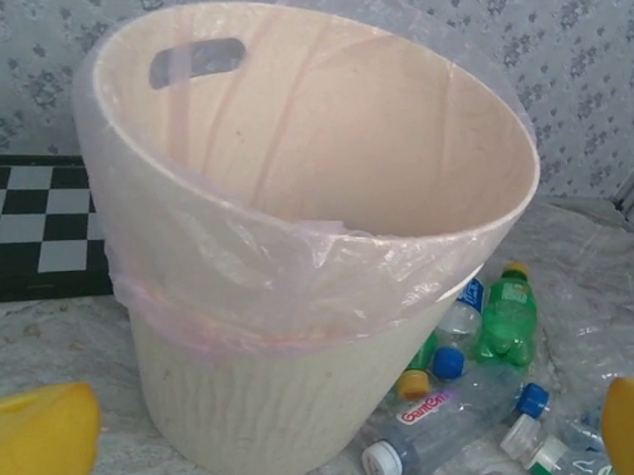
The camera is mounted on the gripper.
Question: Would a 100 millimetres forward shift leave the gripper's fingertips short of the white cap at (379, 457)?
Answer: yes

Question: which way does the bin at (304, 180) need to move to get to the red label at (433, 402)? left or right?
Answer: right

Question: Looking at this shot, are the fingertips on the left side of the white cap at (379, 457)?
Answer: yes

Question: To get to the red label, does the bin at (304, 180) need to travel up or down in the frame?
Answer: down

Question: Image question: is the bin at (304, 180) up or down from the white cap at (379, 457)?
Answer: up

